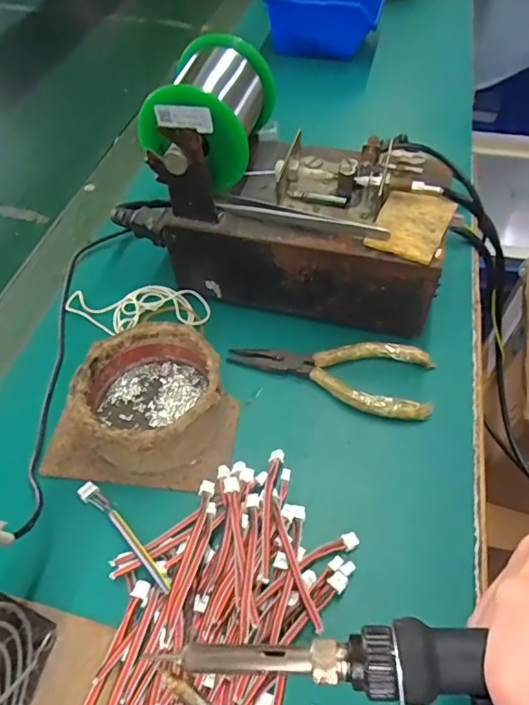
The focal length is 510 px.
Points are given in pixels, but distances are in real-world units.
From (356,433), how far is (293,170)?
0.173m

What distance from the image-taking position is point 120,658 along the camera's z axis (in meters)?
0.237

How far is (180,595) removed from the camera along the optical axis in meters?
0.243

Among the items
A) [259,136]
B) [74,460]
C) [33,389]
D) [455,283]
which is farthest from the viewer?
[455,283]

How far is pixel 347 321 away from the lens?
1.175 feet

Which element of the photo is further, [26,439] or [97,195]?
[97,195]

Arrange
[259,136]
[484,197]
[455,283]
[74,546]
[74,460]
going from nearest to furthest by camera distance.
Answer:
[74,546] < [74,460] < [259,136] < [455,283] < [484,197]

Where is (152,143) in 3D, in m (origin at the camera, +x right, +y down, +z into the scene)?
(-0.069, -0.130, 0.319)

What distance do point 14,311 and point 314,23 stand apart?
0.514 metres

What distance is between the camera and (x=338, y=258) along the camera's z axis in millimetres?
314

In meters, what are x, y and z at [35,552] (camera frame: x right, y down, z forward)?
(-0.122, 0.107, 0.274)

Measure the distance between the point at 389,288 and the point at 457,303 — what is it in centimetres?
14.2

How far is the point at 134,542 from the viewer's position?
0.879 feet

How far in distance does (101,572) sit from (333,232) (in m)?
0.234

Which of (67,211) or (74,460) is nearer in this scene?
(74,460)

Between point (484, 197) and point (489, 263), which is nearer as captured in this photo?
point (489, 263)

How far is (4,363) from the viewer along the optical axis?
1.151 ft

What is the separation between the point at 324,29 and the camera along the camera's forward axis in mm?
635

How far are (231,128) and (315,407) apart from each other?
6.94 inches

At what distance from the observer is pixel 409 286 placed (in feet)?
1.040

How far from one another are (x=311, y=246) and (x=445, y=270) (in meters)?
0.168

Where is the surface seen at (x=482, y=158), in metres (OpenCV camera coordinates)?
(0.476, -0.423, 1.120)

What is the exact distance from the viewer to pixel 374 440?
1.048ft
